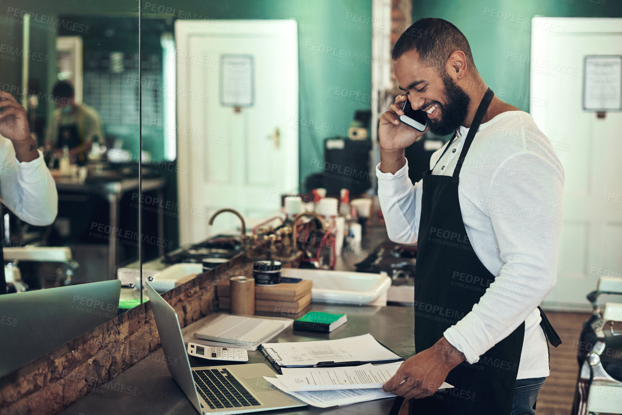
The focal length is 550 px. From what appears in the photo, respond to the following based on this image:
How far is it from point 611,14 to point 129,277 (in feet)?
17.9

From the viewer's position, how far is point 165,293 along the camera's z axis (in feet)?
5.82

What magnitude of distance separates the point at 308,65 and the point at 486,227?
3834mm

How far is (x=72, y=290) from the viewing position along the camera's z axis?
1374mm

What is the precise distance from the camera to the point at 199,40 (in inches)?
96.5

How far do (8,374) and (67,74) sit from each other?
773 mm

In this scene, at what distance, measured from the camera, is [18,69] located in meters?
1.17

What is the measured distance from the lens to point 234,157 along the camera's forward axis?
3.22m

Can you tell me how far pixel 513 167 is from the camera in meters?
1.34

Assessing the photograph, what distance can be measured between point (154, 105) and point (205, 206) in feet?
1.93

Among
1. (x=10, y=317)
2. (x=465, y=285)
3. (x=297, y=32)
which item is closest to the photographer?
(x=10, y=317)

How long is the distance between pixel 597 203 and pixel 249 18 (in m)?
3.89

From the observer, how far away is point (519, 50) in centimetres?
543

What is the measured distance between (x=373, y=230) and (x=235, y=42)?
163 centimetres

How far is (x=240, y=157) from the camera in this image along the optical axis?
11.2 feet

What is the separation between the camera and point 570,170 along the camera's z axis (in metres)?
5.46

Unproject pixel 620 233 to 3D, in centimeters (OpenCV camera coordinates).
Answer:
(303, 25, 539)

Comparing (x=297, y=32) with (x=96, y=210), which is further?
(x=297, y=32)

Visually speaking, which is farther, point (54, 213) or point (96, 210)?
point (96, 210)

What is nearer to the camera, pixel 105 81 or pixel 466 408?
pixel 466 408

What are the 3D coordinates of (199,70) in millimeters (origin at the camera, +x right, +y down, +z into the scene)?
(-490, -602, 2416)

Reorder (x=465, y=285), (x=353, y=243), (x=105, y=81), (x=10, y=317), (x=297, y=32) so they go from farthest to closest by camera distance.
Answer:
(x=297, y=32)
(x=353, y=243)
(x=105, y=81)
(x=465, y=285)
(x=10, y=317)

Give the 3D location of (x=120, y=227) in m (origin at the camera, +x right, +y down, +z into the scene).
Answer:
(-0.57, 0.06, 1.65)
